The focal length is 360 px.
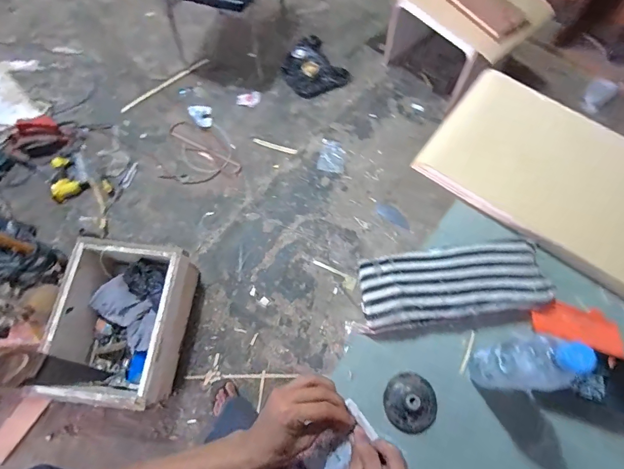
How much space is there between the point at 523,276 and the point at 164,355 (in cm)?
107.7

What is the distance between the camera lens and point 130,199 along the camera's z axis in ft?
5.577

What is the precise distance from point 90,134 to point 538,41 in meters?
2.443

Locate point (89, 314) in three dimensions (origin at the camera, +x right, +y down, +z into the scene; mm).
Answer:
(-813, 296, 1364)

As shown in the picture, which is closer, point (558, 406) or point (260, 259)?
point (558, 406)

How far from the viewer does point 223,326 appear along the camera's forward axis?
1446 millimetres

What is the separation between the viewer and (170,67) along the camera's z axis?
78.95 inches

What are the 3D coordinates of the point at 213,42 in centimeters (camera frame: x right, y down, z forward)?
(-53.9, -105.7, 207.8)

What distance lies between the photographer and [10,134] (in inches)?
68.89

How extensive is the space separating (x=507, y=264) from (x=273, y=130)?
142.5cm

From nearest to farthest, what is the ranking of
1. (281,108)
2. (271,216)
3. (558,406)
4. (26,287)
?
(558,406) → (26,287) → (271,216) → (281,108)

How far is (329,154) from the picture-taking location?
1.705m

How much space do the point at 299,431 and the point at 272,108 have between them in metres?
1.683

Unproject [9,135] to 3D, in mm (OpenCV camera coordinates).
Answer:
(-1379, -451, 1745)

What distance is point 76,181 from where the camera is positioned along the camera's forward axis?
1698mm

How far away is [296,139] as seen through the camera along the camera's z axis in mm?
1804

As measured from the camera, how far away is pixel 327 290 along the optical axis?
4.842ft

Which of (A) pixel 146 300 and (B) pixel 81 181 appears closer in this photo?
(A) pixel 146 300

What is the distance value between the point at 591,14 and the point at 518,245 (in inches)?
80.80

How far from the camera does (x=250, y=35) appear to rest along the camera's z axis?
186.5 centimetres

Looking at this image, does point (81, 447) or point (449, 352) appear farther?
point (81, 447)

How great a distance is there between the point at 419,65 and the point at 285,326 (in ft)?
4.830

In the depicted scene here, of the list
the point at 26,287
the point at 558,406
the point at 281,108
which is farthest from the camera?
the point at 281,108
